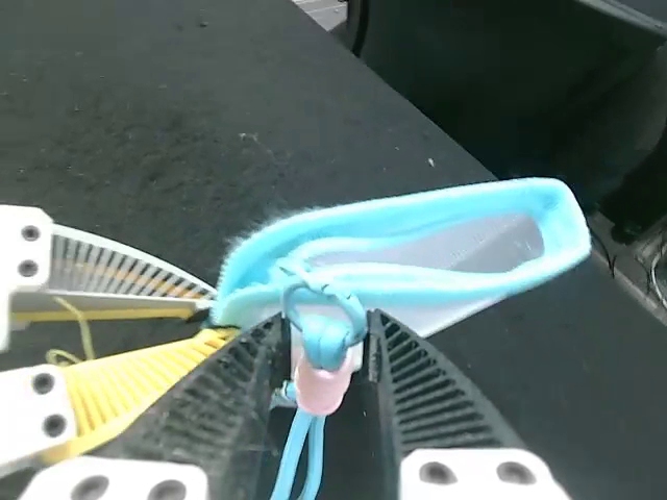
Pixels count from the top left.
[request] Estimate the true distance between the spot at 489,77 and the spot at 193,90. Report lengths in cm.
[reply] 38.0 cm.
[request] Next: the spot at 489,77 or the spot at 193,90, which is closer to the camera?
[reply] The spot at 193,90.
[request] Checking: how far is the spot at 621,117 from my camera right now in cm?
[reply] 58.3 cm.
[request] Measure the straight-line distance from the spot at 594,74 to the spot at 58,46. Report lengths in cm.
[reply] 56.6 cm.
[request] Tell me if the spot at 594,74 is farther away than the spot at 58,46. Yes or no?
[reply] Yes.
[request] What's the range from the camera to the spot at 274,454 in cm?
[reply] 28.7 cm.
